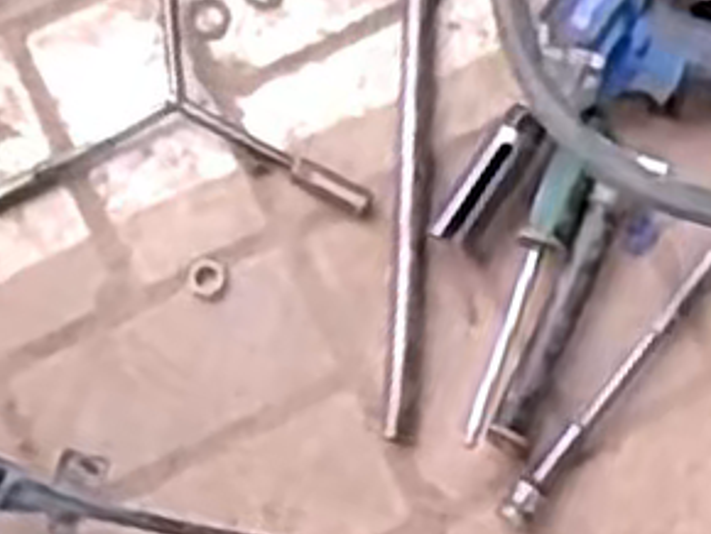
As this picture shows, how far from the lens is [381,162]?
3.550 feet

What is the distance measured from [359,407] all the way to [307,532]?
8.0cm

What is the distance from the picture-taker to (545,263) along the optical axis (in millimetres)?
1038

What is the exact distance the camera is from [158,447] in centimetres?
104.8

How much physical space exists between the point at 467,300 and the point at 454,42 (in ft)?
0.537

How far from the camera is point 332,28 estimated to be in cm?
110.8

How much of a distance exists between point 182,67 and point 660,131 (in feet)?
0.993

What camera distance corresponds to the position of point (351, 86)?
109.5 cm

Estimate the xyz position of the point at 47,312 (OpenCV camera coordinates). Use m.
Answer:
(-0.186, 0.028, 1.063)

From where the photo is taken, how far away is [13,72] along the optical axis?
1101mm

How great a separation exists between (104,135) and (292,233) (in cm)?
13.3

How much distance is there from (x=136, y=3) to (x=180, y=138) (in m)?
0.101

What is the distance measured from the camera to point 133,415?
1.050 m

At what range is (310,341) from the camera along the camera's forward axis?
1.047 meters

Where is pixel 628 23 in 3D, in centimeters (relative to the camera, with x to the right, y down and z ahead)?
(16.2, -14.4, 102.7)

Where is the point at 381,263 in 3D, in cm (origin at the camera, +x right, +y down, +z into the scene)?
(1.6, -0.2, 106.2)

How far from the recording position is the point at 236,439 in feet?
3.422

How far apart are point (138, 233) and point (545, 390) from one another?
0.876ft
